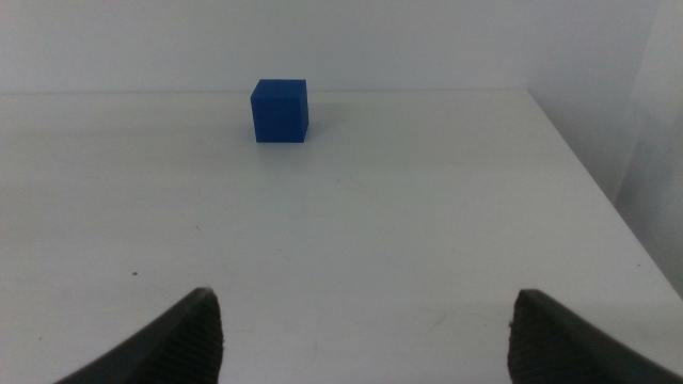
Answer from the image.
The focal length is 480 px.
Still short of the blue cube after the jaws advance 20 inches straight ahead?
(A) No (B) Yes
(A) No
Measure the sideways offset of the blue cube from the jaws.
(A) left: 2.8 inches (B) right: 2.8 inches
(A) left: 2.8 inches
